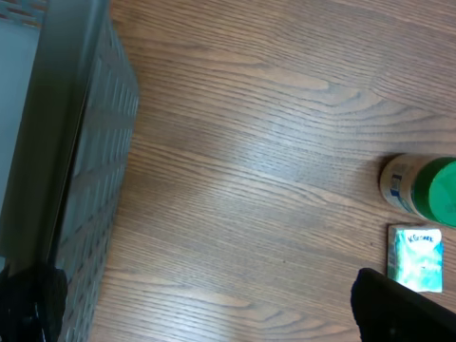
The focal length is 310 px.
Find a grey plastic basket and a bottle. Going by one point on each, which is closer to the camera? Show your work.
Grey plastic basket: pixel (53, 98), depth ≈ 9.7 cm
Bottle: pixel (442, 188), depth ≈ 28.5 cm
Compare the depths: 9.7 < 28.5
Answer: grey plastic basket
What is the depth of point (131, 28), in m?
0.35
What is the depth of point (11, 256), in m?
0.10
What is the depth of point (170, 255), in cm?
38.6
